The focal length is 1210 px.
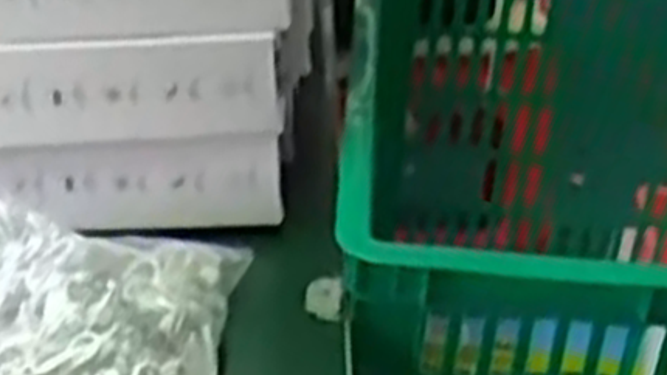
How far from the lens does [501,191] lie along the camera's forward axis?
1.20m

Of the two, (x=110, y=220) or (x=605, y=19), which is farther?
(x=605, y=19)

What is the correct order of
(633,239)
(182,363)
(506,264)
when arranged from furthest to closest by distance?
1. (633,239)
2. (506,264)
3. (182,363)

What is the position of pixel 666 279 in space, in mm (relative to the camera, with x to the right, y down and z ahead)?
(164, 46, 623)

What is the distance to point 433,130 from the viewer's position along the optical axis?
4.177ft

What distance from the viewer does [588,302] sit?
639mm

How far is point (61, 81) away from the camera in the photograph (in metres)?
0.66

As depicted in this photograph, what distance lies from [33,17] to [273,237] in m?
0.19

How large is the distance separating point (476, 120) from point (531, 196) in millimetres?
93

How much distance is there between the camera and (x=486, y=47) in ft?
3.64

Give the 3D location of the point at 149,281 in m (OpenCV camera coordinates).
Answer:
(-0.090, 0.046, 0.588)

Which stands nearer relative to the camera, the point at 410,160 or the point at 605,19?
the point at 605,19

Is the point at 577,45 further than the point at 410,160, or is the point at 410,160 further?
the point at 410,160

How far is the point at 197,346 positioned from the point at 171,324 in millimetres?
17

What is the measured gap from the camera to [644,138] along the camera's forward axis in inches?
49.41

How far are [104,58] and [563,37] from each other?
500mm

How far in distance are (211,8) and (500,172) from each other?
56.5cm

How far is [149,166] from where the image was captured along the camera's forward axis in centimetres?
69.8

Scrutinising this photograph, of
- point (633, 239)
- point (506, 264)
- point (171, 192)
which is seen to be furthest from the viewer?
point (633, 239)

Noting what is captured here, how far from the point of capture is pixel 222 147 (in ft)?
2.26

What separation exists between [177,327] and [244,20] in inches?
7.17

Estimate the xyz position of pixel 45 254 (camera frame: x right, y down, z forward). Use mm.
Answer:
(-141, 33, 583)

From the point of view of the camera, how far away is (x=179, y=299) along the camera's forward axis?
0.60m
